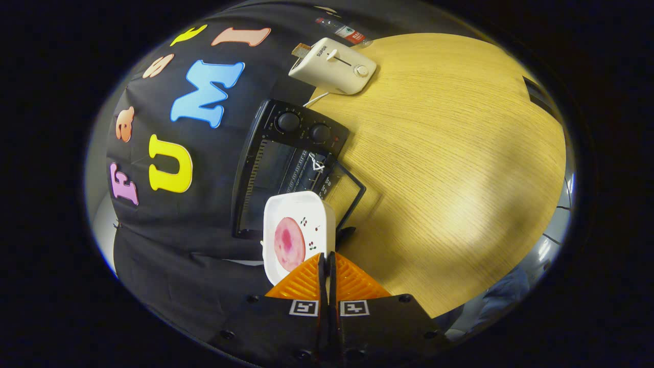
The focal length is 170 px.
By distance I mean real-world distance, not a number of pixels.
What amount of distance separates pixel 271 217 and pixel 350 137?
0.789 feet

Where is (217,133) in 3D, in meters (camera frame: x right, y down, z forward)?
(-0.503, -0.290, 0.578)

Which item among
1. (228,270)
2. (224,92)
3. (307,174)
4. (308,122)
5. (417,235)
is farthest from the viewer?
(228,270)

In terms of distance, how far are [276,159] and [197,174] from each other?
0.65 m

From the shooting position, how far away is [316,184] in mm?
339

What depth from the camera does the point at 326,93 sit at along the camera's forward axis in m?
0.45

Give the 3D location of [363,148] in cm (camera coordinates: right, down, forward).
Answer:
(6.1, -9.0, 30.4)

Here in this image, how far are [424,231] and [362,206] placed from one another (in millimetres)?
124

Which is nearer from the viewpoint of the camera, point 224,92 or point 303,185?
point 303,185

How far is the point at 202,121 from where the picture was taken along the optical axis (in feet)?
1.67

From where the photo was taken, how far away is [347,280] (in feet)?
0.32

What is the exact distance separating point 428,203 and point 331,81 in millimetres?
319

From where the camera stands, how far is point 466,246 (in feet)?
0.47

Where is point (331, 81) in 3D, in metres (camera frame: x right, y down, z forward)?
(0.001, -0.260, 0.276)

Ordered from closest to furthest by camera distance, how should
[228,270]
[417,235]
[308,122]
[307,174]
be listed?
1. [417,235]
2. [308,122]
3. [307,174]
4. [228,270]

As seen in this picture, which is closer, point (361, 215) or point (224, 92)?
point (361, 215)

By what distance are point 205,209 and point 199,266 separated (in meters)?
0.39

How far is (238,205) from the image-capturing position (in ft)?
1.02

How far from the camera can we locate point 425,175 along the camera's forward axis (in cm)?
20.6

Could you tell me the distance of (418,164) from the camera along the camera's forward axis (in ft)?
0.71

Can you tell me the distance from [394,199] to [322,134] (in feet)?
0.58

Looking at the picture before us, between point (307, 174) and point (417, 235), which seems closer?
point (417, 235)

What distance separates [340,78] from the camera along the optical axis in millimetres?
271
